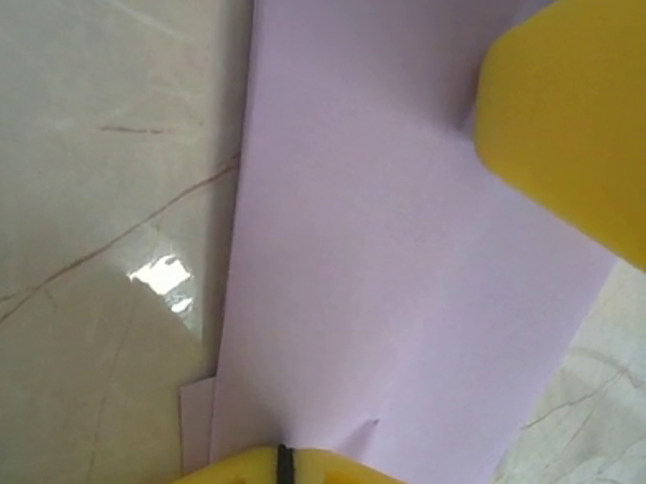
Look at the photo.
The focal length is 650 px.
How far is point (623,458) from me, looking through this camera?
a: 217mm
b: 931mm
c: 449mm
a: 217mm
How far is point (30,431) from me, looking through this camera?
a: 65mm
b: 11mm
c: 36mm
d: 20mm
a: 65mm
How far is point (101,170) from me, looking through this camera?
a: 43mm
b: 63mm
b: 63mm
